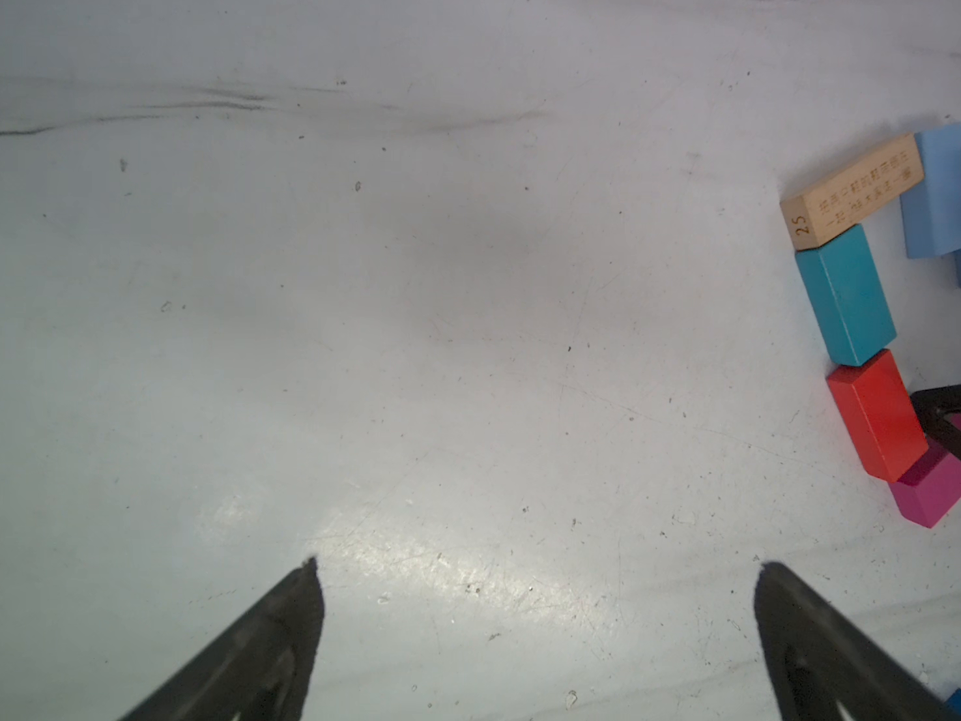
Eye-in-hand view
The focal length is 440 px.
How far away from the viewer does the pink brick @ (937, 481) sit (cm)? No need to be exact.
23 cm

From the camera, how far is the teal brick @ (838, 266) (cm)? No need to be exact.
21 cm

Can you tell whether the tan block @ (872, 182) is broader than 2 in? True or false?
false

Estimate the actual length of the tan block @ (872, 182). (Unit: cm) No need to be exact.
8 cm

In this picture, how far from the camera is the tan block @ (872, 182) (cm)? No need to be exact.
21 cm

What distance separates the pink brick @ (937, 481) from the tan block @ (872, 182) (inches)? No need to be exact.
6 in

